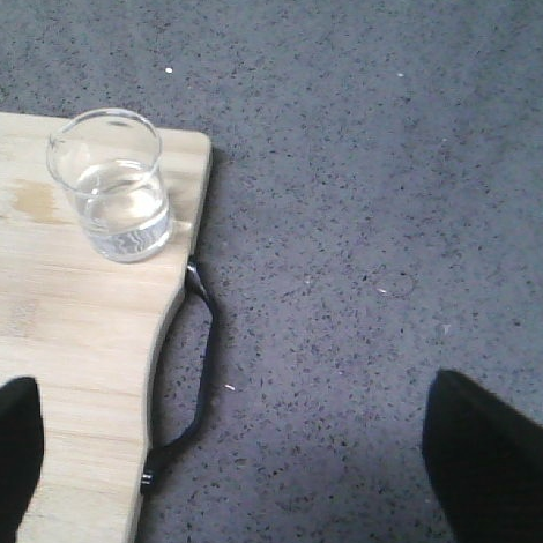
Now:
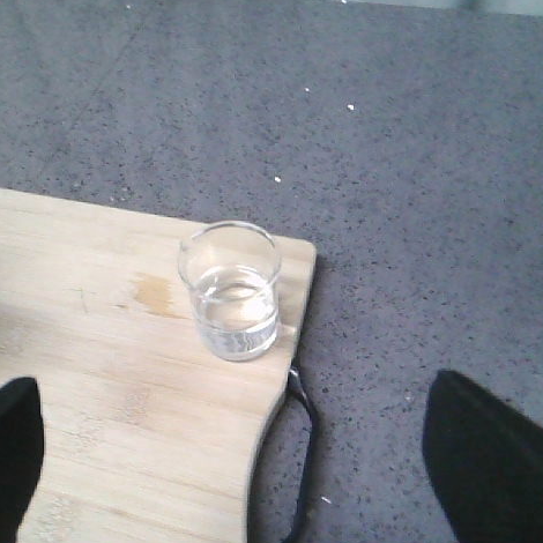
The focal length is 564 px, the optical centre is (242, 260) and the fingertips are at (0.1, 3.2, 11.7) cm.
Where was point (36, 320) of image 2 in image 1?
out of view
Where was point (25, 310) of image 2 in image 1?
out of view
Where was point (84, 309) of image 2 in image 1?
out of view
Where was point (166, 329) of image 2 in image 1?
[51, 237]
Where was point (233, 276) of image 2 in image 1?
[118, 173]
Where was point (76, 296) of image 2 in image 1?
out of view
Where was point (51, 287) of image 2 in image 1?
out of view
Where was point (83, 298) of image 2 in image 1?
out of view
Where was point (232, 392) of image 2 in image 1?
[127, 293]
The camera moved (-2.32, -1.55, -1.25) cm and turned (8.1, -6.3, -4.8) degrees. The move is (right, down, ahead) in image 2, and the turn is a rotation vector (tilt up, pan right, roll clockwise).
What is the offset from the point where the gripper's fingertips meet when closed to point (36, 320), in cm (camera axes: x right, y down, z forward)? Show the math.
Match in image 1: out of view, so can't triangulate
Depth ≈ 32.1 cm
Right of the camera = (x - centre x) * depth / focal length = (36 - 242) * 32.1 / 564 = -11.7 cm
Down from the camera = (y - centre y) * depth / focal length = (320 - 260) * 32.1 / 564 = 3.4 cm
From the fingertips = (right, down, depth) - fingertips = (-11.7, 3.4, 32.1) - (0.1, 3.2, 11.7) = (-11.8, 0.2, 20.4) cm
If I closed now, would that point be between the fingertips? no
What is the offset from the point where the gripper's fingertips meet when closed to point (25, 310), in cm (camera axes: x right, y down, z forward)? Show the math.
Match in image 1: out of view, so can't triangulate
Depth ≈ 32.6 cm
Right of the camera ≈ -12.4 cm
Down from the camera ≈ 2.8 cm
From the fingertips = (right, down, depth) - fingertips = (-12.4, 2.8, 32.6) - (0.1, 3.2, 11.7) = (-12.5, -0.4, 20.9) cm
If I closed now, would that point be between the fingertips? no
